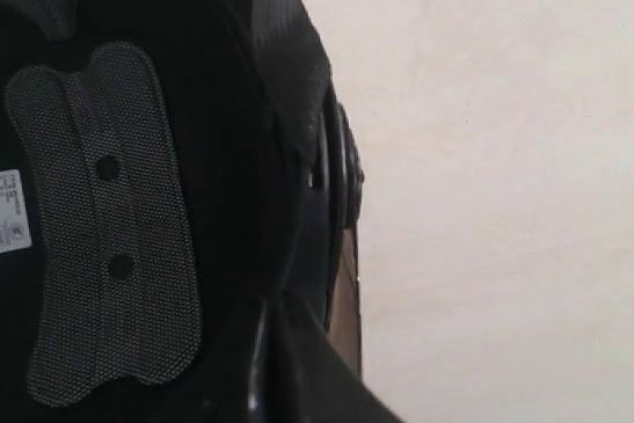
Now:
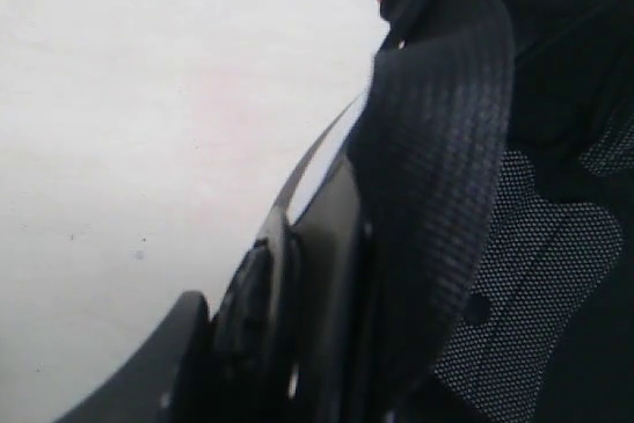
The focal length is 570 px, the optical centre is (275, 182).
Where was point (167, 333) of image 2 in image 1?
on the gripper
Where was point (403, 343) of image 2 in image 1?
on the gripper
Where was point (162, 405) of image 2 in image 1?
on the gripper
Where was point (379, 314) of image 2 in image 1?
on the gripper
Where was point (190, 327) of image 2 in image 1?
on the gripper
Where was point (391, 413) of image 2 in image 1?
on the gripper
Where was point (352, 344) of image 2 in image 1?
on the gripper
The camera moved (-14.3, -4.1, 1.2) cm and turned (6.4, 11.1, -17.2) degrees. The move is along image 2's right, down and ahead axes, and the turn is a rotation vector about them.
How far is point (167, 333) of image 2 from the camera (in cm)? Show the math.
Same point in image 1: it moves with the camera, so can't triangulate
Estimated depth ≈ 9.7 cm
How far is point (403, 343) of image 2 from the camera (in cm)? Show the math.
Same point in image 1: it moves with the camera, so can't triangulate
Estimated depth ≈ 7.9 cm
